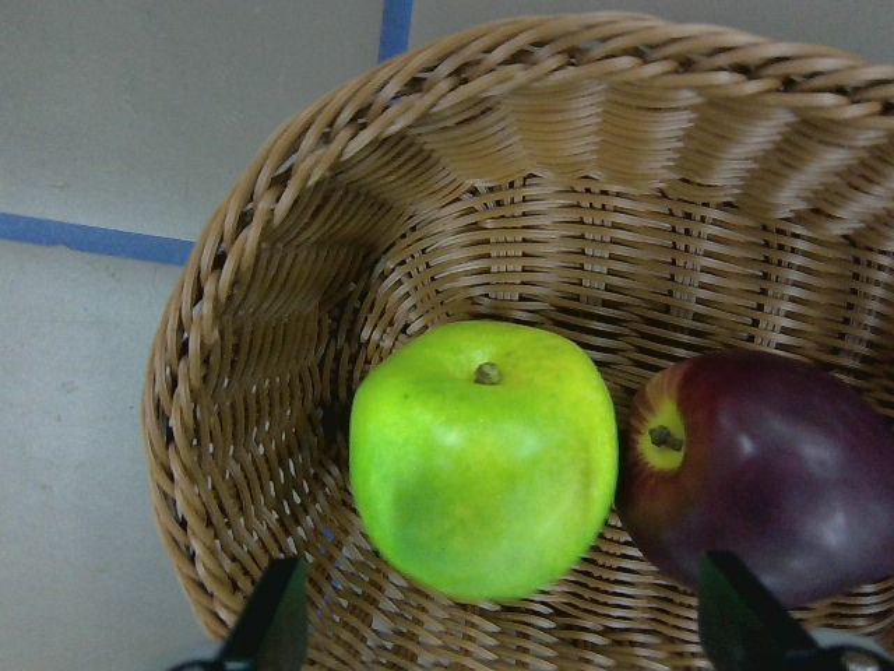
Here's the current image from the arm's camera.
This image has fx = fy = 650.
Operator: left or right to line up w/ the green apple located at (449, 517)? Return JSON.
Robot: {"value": "left"}
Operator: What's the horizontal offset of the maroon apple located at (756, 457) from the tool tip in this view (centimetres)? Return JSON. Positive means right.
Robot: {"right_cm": 7.5}
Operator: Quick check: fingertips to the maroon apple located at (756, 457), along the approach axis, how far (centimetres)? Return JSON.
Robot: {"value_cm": 2.7}
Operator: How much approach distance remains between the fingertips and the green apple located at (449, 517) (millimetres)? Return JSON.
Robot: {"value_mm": 21}
